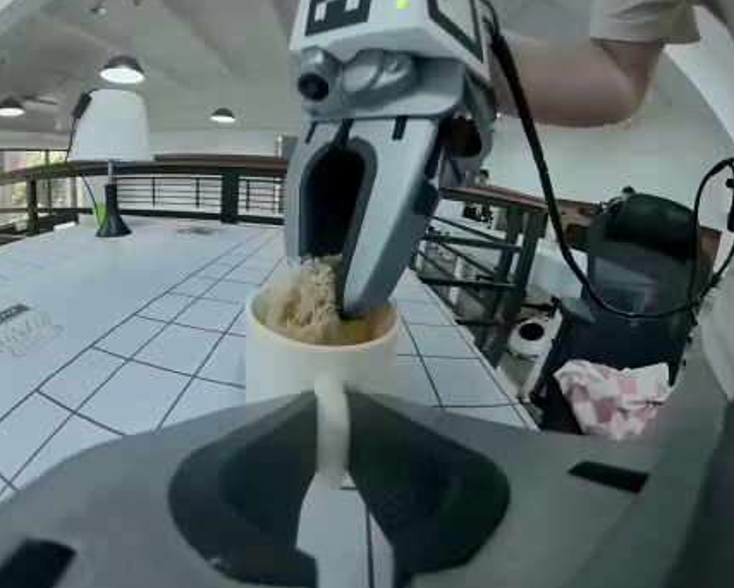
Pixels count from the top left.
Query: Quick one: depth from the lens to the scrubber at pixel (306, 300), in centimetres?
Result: Approximately 12.4cm
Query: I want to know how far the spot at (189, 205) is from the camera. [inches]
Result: Approximately 207.6in
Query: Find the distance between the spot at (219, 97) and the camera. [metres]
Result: Approximately 4.114m
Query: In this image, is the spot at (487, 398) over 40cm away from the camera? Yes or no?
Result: No
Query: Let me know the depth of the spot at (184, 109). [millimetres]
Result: Approximately 4046mm
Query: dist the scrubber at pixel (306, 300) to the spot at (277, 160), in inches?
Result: Approximately 35.9in
